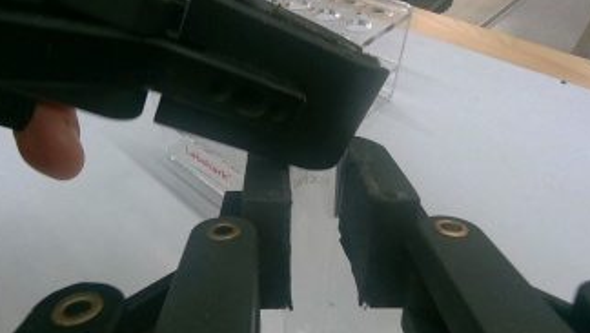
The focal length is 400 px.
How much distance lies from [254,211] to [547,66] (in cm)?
41.5

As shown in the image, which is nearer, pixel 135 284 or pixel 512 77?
pixel 135 284

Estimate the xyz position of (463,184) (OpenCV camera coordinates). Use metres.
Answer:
(0.104, 0.011, 0.248)

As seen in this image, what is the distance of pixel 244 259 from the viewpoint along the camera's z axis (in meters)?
0.065

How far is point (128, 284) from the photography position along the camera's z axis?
7.67 inches

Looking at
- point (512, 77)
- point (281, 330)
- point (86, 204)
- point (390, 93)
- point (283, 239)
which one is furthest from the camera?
point (512, 77)

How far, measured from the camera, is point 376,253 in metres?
0.081

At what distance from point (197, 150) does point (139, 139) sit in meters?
0.068

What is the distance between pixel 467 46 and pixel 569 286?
0.289 metres

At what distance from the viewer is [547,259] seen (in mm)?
210

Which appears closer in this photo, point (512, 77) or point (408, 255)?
point (408, 255)

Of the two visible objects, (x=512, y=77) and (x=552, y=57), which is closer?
(x=512, y=77)

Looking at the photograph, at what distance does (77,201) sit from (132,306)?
199 millimetres

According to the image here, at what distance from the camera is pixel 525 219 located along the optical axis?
0.229m

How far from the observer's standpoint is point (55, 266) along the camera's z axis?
20.1cm

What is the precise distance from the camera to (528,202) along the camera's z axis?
238 mm

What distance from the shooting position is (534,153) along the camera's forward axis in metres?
0.270

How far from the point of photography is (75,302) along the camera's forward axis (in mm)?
56

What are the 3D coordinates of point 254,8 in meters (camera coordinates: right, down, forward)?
(-0.009, -0.034, 0.085)

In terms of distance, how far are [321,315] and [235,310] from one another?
0.139 m

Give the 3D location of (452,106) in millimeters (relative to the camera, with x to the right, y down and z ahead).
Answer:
(120, -46, 306)

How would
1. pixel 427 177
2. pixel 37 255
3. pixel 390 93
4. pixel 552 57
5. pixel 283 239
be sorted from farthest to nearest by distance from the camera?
pixel 552 57 → pixel 390 93 → pixel 427 177 → pixel 37 255 → pixel 283 239
